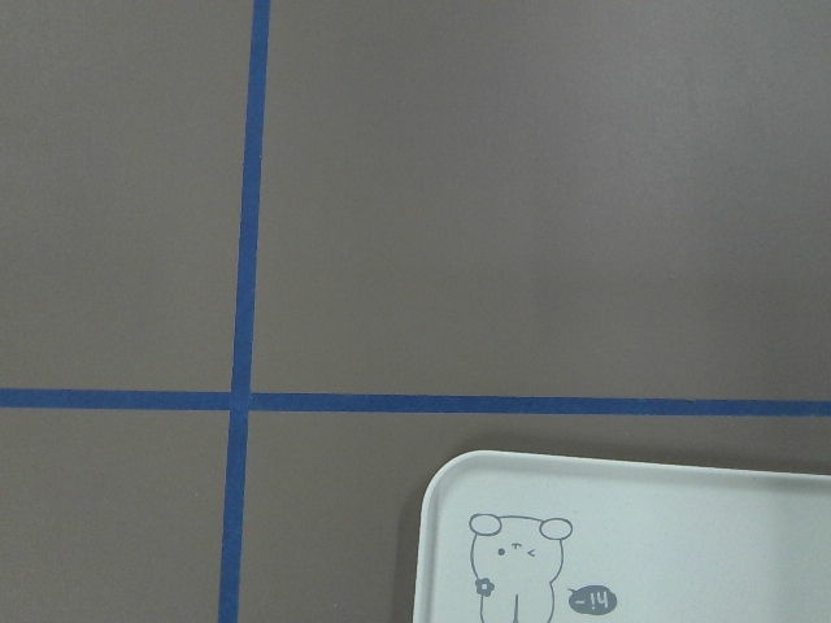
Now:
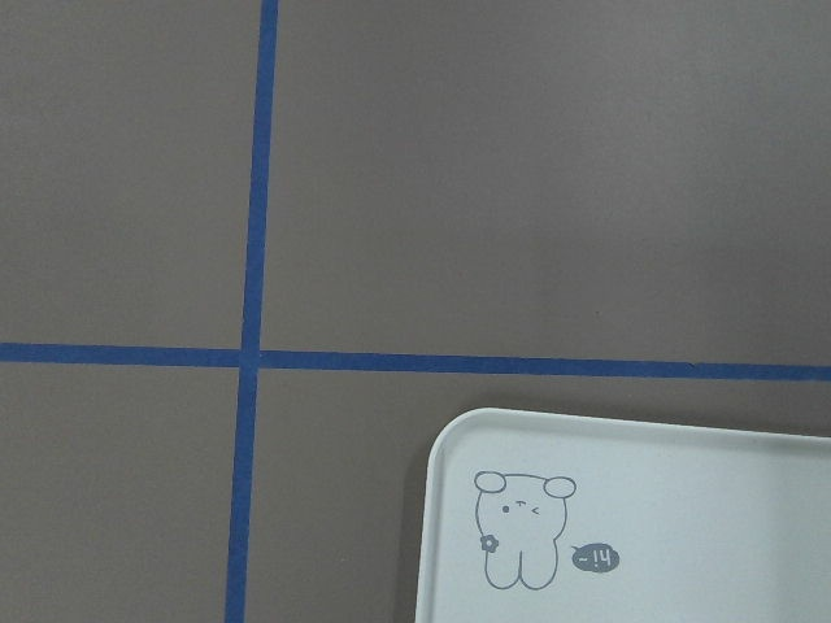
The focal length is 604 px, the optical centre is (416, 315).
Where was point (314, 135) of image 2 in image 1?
[306, 170]
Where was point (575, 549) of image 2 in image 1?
[572, 592]
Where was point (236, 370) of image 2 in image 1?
[227, 413]
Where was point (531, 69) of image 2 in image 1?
[528, 99]
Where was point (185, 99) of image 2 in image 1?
[173, 134]
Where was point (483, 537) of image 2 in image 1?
[478, 581]
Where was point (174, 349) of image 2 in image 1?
[163, 392]
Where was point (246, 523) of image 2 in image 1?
[237, 570]
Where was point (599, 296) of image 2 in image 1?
[596, 332]
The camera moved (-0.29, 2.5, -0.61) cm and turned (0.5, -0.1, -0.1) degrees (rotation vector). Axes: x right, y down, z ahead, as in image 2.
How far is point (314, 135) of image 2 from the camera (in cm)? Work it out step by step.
Match in image 1: (306, 170)
Lens distortion: small
Without the rotation = (306, 170) rotated by (-0.5, 0.1, 0.1) degrees = (308, 175)
Parallax in y = 175 - 135 = 40 px
Pixels from centre = 175 - 315 = -140 px
Depth = (focal length * move down - pixels from centre * move ahead) / parallax = (604 * 2.5 - (-140) * (-0.61)) / 40 = (1510 - 85.4) / 40 = 1424.6 / 40 = 35.6 cm
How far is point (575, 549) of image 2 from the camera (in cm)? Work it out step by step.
Match in image 1: (572, 592)
Lens distortion: small
Without the rotation = (572, 592) rotated by (-0.5, 0.1, 0.1) degrees = (573, 599)
Parallax in y = 599 - 549 = 50 px
Pixels from centre = 599 - 315 = 284 px
Depth = (focal length * move down - pixels from centre * move ahead) / parallax = (604 * 2.5 - 284 * (-0.61)) / 50 = (1510 - (-173.24)) / 50 = 1683.24 / 50 = 33.7 cm
